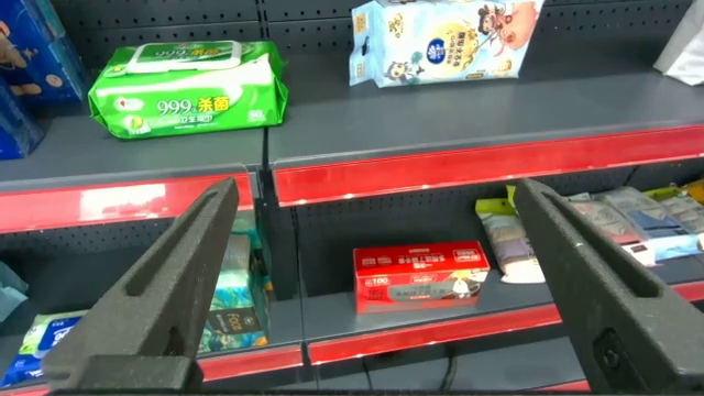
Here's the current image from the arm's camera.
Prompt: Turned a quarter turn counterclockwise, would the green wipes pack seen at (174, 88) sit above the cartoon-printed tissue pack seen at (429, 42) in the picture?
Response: no

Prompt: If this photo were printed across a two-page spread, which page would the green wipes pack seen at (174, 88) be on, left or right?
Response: left

